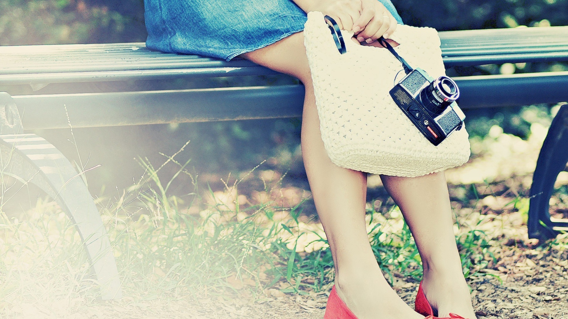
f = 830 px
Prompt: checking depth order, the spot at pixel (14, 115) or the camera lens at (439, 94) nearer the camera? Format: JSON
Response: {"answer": "camera lens at (439, 94)"}

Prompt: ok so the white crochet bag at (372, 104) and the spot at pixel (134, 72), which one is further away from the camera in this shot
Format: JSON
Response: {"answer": "spot at pixel (134, 72)"}

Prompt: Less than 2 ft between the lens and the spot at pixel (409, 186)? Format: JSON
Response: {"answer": false}

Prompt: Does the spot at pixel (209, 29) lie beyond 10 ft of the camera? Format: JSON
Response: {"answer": false}

